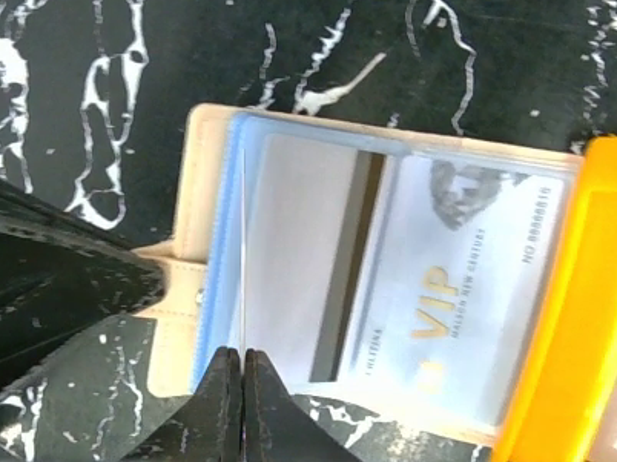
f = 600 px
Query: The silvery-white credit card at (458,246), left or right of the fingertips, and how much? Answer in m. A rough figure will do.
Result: Right: 0.07 meters
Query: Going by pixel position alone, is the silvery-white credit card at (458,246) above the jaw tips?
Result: Yes
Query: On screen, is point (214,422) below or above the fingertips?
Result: Below
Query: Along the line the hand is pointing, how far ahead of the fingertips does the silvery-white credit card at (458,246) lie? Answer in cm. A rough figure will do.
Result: 6 centimeters
